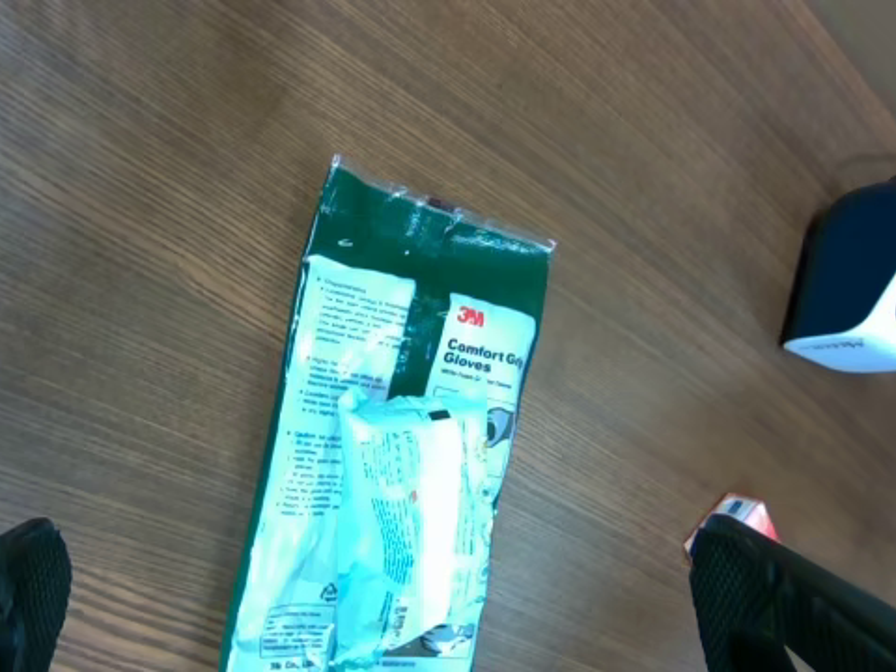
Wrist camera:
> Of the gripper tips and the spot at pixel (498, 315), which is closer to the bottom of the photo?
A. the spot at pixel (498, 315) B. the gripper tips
B
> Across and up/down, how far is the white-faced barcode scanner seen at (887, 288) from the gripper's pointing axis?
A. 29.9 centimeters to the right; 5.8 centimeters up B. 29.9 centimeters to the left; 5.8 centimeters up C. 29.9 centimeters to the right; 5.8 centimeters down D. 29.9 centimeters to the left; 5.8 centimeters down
C
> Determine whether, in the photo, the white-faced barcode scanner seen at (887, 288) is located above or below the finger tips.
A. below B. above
B
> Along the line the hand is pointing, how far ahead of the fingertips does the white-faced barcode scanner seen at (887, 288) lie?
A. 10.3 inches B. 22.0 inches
A
